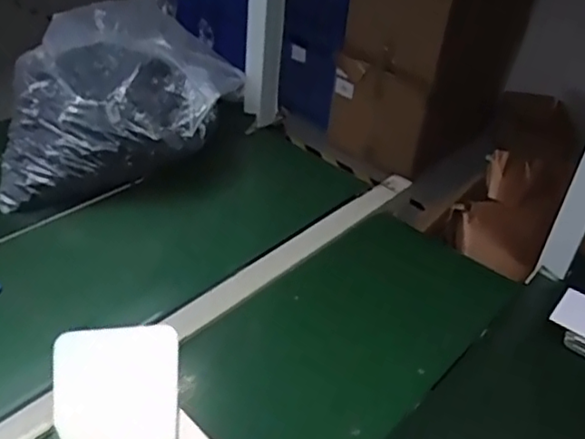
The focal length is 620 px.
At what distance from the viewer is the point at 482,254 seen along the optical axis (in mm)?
982

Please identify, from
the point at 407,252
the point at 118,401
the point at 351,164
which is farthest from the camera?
the point at 351,164

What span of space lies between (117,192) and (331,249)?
351 mm

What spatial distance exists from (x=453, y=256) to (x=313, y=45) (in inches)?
54.57

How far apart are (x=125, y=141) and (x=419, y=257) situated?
422mm

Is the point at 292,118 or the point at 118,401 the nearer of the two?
the point at 118,401

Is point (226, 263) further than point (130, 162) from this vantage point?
Yes

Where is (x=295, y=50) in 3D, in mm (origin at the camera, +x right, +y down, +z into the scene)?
(10, -583, 2136)

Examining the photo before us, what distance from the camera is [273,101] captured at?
1043 mm

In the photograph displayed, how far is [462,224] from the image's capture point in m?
0.996

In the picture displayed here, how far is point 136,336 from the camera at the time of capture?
41.8 centimetres

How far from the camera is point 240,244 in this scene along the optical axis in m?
1.074

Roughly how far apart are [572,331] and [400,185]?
0.364 meters

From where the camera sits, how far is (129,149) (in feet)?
2.793

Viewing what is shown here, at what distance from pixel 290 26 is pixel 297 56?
4.86 inches

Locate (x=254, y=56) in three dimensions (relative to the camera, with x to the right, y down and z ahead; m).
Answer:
(-0.061, -0.263, 1.007)

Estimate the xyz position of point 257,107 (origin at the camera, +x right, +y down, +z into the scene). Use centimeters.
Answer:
(-5.9, -18.9, 104.9)

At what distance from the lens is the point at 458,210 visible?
3.294 feet

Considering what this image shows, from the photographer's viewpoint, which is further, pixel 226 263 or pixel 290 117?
pixel 290 117

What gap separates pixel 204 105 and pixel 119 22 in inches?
8.13

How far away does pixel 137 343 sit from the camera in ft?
1.370

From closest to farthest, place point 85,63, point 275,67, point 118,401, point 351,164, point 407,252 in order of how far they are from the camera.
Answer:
point 118,401 < point 407,252 < point 85,63 < point 275,67 < point 351,164

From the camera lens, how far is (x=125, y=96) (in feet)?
2.796
